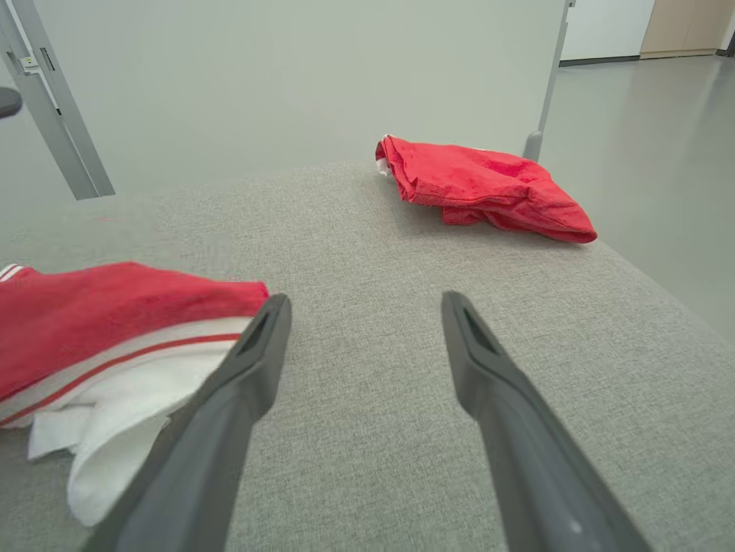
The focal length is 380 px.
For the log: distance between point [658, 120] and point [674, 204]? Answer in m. Approximately 1.118 m.
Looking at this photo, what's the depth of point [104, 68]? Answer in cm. Approximately 59.8 cm.
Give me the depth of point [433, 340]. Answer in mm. Approximately 230 mm.
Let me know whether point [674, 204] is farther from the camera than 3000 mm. No.
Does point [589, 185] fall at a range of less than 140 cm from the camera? No.
